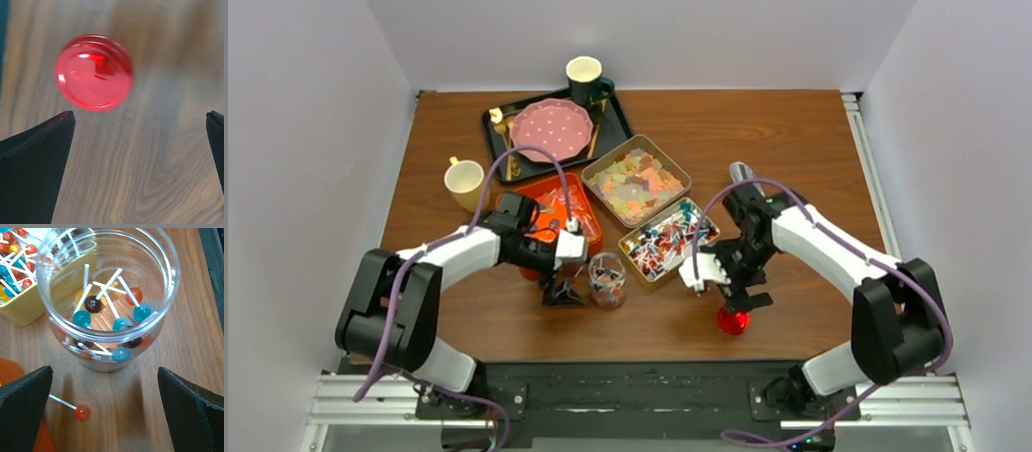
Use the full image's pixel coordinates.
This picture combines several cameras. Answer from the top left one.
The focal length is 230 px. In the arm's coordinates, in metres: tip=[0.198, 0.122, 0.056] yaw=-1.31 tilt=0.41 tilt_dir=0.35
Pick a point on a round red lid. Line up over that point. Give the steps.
Round red lid: pixel (93, 72)
Where the gripper would land: (141, 81)
Gap right in the picture ≈ -0.037 m
Gap up in the picture ≈ 0.014 m
Picture right, in the arm's axes = (cos(yaw), sin(yaw)) = (cos(-1.31), sin(-1.31)) = (0.258, -0.966)
Picture up, in the arm's axes = (-sin(yaw), cos(yaw)) = (0.966, 0.258)
Move = gap right × picture right + gap up × picture up = -0.037 × (0.258, -0.966) + 0.014 × (0.966, 0.258) = (0.004, 0.039) m
Target = tip + move = (0.198, 0.122) + (0.004, 0.039) = (0.202, 0.161) m
Distance to move = √(0.004² + 0.039²) = 0.039 m
Lined up before the move (within 0.02 m)? 0.039 ≥ 0.02, so no
